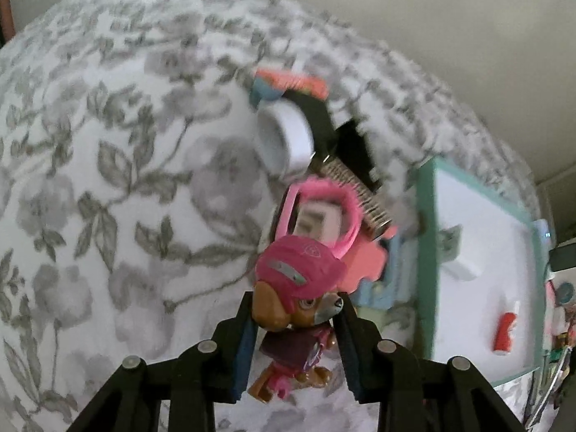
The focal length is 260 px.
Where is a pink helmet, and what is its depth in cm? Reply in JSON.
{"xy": [298, 266], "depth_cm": 10.0}
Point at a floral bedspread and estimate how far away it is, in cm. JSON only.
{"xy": [120, 195], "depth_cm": 15.8}
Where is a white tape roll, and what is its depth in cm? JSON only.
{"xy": [284, 146], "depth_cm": 17.7}
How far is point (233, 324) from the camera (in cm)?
9.2
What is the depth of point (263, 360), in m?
0.157
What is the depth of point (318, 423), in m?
0.152
